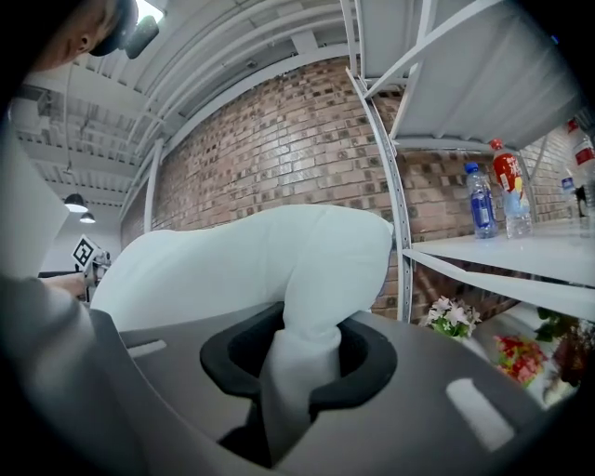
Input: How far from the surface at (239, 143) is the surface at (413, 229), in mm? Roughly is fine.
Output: 1103
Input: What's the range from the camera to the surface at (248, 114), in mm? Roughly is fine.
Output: 798
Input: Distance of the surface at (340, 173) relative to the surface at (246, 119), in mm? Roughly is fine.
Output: 816
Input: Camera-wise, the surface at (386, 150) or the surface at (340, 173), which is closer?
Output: surface at (386, 150)
